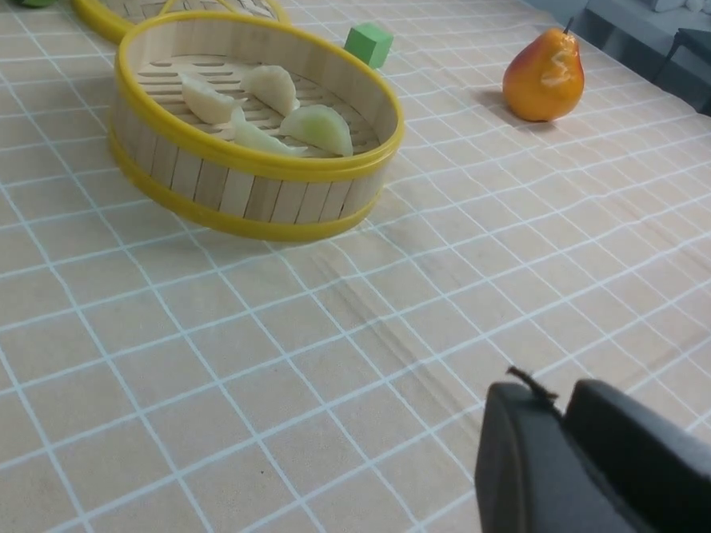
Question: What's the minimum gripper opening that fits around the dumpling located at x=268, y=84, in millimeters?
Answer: 31mm

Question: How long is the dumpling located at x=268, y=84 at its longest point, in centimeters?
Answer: 4.9cm

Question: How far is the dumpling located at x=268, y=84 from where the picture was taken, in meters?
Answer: 0.585m

